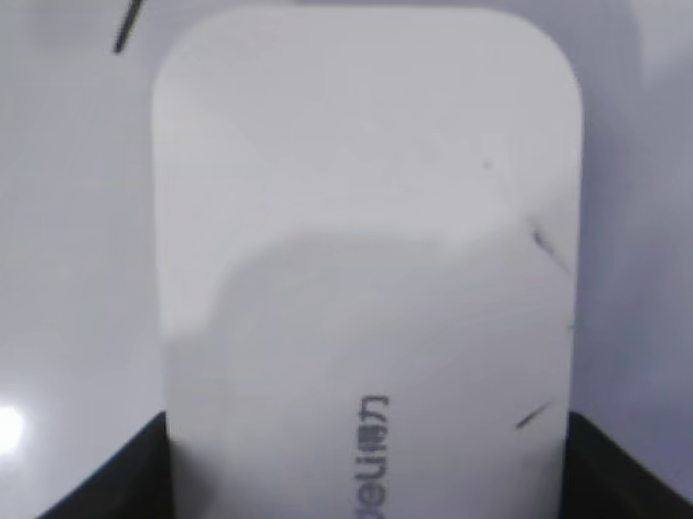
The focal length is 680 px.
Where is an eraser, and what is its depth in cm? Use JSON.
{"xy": [370, 278], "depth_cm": 9.5}
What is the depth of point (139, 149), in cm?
13.6
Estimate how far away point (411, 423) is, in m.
0.099
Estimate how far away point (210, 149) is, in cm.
9.2
